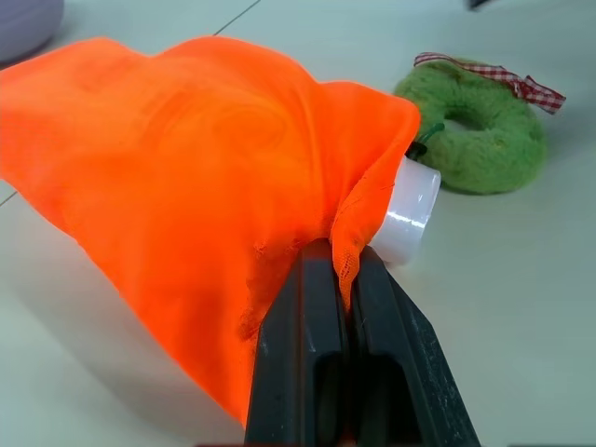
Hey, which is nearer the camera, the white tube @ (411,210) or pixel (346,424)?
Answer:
pixel (346,424)
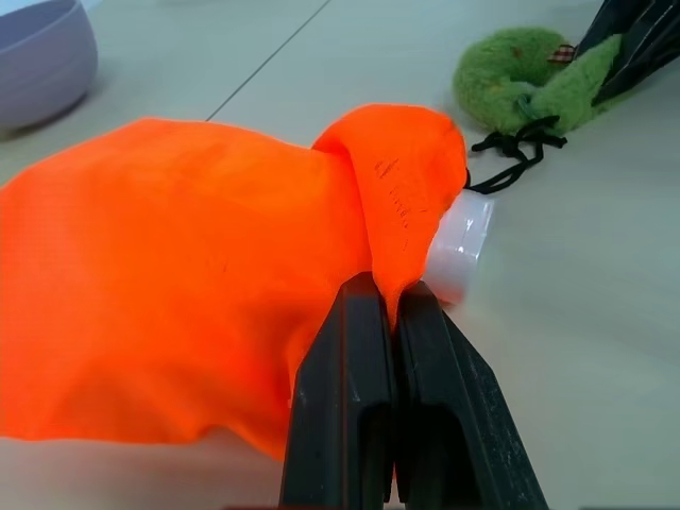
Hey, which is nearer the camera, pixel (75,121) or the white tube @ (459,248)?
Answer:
the white tube @ (459,248)
